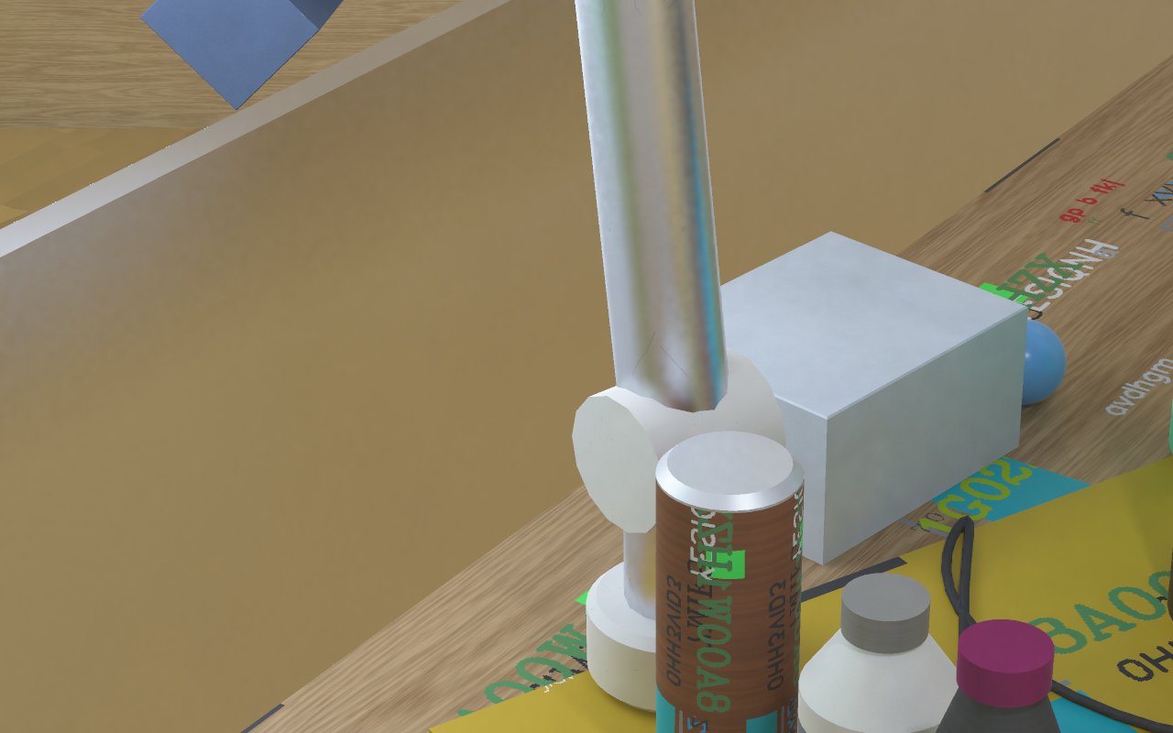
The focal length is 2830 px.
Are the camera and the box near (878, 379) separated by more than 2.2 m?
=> Nope.
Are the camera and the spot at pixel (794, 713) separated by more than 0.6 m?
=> Yep.
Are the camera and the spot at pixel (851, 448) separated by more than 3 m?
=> Nope.
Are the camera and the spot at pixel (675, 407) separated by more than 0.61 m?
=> Yep.
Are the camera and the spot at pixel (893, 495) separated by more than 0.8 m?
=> Yep.
